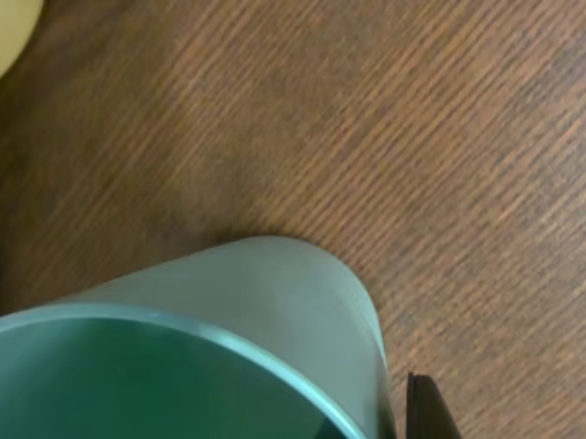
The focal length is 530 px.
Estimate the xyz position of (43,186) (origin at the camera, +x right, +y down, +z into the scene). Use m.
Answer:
(-0.076, -0.010, 0.176)

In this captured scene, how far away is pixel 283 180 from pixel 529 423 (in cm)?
9.7

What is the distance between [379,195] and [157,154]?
67 mm

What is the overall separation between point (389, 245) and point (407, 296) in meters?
0.01

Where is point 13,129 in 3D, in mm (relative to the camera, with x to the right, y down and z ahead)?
(-84, -28, 176)

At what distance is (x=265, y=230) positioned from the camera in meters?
0.15

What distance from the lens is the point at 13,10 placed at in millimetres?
147

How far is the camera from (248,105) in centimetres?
15.2

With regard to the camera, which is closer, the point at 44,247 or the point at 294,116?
the point at 294,116

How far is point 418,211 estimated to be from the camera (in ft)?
0.46

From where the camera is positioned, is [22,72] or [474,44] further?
[22,72]

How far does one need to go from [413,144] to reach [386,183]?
13 mm

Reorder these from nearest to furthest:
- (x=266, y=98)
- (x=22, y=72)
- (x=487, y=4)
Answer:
(x=487, y=4), (x=266, y=98), (x=22, y=72)

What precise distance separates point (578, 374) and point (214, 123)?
12.3 cm

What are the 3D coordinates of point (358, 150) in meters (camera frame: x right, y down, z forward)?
(0.018, -0.019, 0.144)

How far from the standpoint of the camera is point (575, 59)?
4.86 inches

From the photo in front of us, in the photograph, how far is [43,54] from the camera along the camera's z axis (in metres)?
0.17

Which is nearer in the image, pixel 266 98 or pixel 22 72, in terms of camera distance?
pixel 266 98

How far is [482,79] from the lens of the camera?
5.16 inches

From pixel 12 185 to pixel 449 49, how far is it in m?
0.14

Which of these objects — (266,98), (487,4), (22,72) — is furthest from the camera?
(22,72)

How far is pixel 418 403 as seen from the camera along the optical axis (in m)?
0.08

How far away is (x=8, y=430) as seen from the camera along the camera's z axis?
10.9 cm
